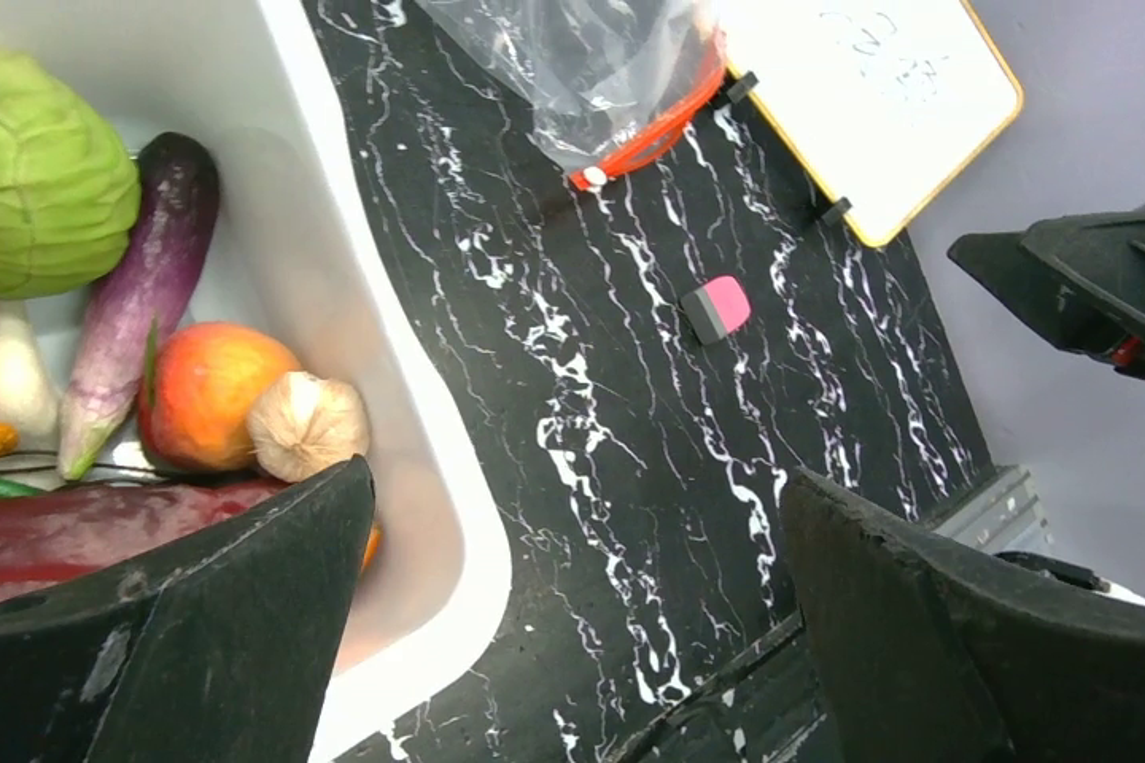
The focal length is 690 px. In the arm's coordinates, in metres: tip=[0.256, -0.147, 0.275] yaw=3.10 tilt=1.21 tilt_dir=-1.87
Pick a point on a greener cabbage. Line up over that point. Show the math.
Greener cabbage: at (29, 175)
Spot straight below the gripper: (294, 527)
Error right in the picture ≈ -0.125 m
Error up in the picture ≈ 0.116 m
Picture right, in the arm's axes = (cos(yaw), sin(yaw)) = (cos(3.10), sin(3.10)) = (-0.999, 0.042)
Picture up, in the arm's axes = (-sin(yaw), cos(yaw)) = (-0.042, -0.999)
Move = error right × picture right + error up × picture up = -0.125 × (-0.999, 0.042) + 0.116 × (-0.042, -0.999) = (0.120, -0.121) m
Target = tip + move = (0.256, -0.147) + (0.120, -0.121) = (0.376, -0.268) m
Length of the move = √(0.120² + (-0.121)²) = 0.170 m
Lined up already (within 0.02 m)? 0.170 ≥ 0.02, so no
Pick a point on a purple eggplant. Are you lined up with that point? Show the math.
Purple eggplant: at (140, 294)
Spot straight below the gripper: (294, 527)
Error right in the picture ≈ -0.086 m
Error up in the picture ≈ 0.098 m
Picture right, in the arm's axes = (cos(yaw), sin(yaw)) = (cos(3.10), sin(3.10)) = (-0.999, 0.042)
Picture up, in the arm's axes = (-sin(yaw), cos(yaw)) = (-0.042, -0.999)
Move = error right × picture right + error up × picture up = -0.086 × (-0.999, 0.042) + 0.098 × (-0.042, -0.999) = (0.082, -0.102) m
Target = tip + move = (0.256, -0.147) + (0.082, -0.102) = (0.338, -0.249) m
Length of the move = √(0.082² + (-0.102)²) = 0.131 m
Lined up (within 0.02 m)? 0.131 ≥ 0.02, so no
